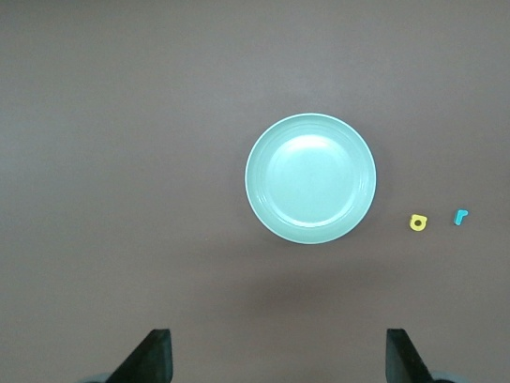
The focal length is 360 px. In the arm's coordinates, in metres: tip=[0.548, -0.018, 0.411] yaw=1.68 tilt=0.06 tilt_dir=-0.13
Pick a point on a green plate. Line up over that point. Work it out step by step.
Green plate: pixel (311, 178)
Spot straight below the gripper: (300, 199)
Error right in the image ≈ 0.018 m
Error up in the image ≈ 0.032 m
Image right, in the arm's axes = (cos(yaw), sin(yaw)) = (cos(1.68), sin(1.68)) = (-0.109, 0.994)
Image up, in the arm's axes = (-sin(yaw), cos(yaw)) = (-0.994, -0.109)
Move = error right * image right + error up * image up = 0.018 * (-0.109, 0.994) + 0.032 * (-0.994, -0.109) = (-0.034, 0.014) m
New position = tip + move = (0.548, -0.018) + (-0.034, 0.014) = (0.514, -0.004) m
Length of the move = sqrt((-0.034)^2 + 0.014^2) = 0.037 m
Already lined up (within 0.02 m)? 0.037 >= 0.02, so no
